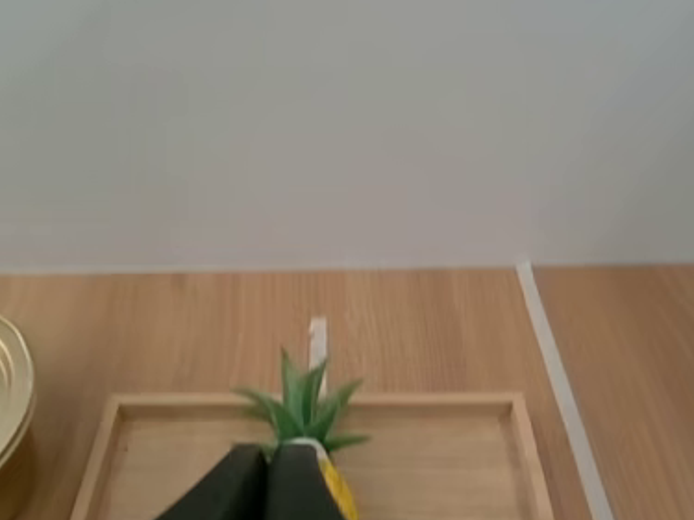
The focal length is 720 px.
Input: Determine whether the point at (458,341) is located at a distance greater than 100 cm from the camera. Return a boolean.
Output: false
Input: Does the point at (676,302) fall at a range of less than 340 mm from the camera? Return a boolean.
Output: false
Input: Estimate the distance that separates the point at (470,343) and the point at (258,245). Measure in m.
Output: 0.180 m
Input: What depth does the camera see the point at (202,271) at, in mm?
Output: 576 mm
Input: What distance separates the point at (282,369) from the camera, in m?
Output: 0.493 m
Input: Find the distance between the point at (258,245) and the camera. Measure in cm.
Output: 56.3 cm
